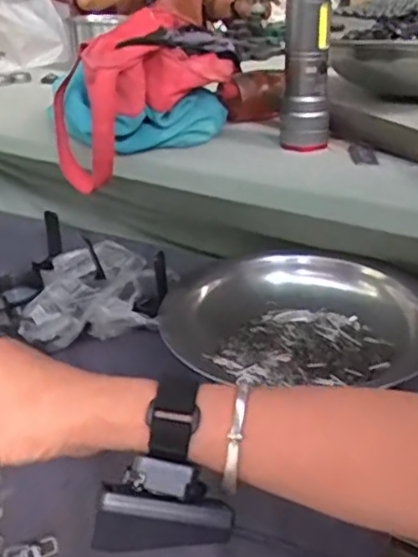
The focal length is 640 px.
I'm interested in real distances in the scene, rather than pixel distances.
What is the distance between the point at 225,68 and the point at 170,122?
0.269 ft

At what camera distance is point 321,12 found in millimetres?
583

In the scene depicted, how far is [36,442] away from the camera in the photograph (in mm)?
354

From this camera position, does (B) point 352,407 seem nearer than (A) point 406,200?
Yes

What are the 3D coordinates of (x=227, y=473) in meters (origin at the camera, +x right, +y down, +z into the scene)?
(0.010, 0.104, 0.353)

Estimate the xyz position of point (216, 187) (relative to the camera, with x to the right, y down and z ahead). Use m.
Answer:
(0.007, -0.083, 0.585)

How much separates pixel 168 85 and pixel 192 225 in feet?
0.885

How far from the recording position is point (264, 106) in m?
0.712

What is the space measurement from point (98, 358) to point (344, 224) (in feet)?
0.905

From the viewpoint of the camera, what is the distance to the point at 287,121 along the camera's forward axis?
621mm

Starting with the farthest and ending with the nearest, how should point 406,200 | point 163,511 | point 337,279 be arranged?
point 337,279, point 406,200, point 163,511

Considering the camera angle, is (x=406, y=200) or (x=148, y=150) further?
(x=148, y=150)

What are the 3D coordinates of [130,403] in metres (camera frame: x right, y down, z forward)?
(-0.042, 0.067, 0.353)

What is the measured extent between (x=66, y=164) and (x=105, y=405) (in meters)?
0.374

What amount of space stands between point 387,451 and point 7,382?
0.206m

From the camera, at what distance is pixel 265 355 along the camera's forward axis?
0.628 m

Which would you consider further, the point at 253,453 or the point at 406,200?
the point at 406,200

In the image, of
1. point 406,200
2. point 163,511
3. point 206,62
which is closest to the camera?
point 163,511

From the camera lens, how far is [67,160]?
26.14 inches

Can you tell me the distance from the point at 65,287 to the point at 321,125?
29.5cm

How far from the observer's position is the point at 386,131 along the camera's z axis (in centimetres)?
61.2

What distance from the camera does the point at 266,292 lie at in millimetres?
696

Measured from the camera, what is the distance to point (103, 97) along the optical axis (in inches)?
21.52
